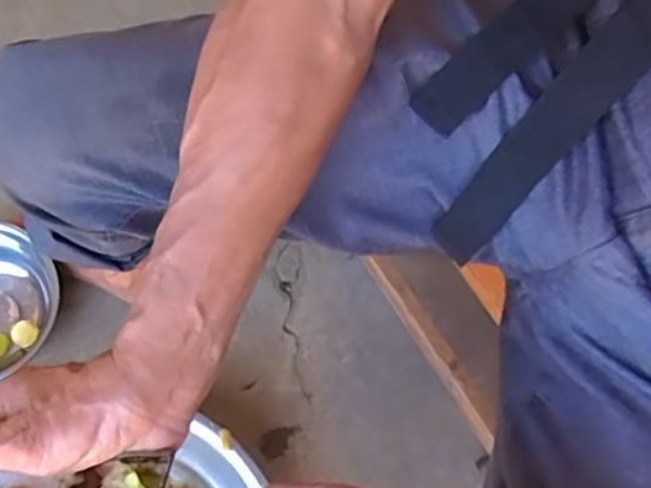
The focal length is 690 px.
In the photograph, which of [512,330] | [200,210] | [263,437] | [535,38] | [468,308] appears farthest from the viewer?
[468,308]

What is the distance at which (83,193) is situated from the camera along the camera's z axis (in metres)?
0.402

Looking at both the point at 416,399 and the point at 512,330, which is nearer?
the point at 512,330

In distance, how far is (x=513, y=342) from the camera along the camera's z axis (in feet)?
1.566

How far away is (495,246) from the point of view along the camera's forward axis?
0.464 metres

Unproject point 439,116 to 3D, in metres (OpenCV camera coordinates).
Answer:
(0.065, -0.075, 0.419)

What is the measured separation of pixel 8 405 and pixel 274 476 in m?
0.471

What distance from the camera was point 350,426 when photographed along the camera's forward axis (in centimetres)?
81.2

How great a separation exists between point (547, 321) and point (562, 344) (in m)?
0.016

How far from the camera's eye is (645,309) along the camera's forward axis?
0.382 meters

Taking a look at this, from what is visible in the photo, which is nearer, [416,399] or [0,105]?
[0,105]

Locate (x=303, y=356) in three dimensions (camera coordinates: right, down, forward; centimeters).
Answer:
(-2.8, 13.3, 82.8)

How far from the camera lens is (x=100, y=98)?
37.7cm

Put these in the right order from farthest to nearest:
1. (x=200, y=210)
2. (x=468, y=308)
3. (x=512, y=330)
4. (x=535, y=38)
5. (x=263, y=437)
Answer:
(x=468, y=308), (x=263, y=437), (x=512, y=330), (x=535, y=38), (x=200, y=210)

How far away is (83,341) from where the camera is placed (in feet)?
2.619

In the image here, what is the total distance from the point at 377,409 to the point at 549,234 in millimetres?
470

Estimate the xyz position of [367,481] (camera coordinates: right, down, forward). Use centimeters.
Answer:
(4.4, 26.4, 79.0)

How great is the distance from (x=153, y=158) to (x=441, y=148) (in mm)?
181

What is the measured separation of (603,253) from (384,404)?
48.9 cm

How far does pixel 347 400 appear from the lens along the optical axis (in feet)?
2.701

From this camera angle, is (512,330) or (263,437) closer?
(512,330)

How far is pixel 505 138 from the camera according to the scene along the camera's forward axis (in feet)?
1.363

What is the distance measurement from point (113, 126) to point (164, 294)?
10.8cm
